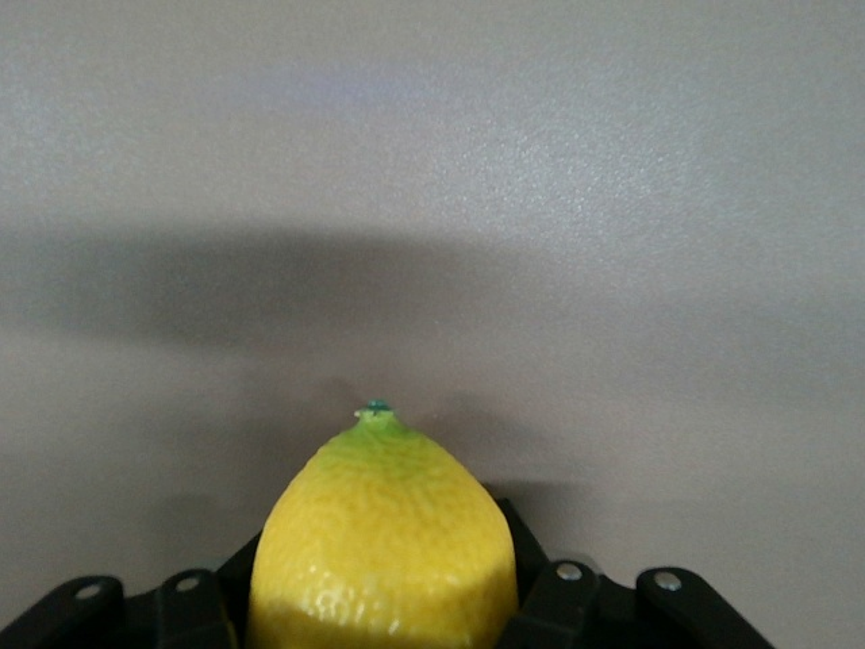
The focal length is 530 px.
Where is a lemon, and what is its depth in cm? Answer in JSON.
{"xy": [385, 550], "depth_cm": 9.8}
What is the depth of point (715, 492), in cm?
15.3
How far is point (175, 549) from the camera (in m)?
0.154
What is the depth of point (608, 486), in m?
0.152
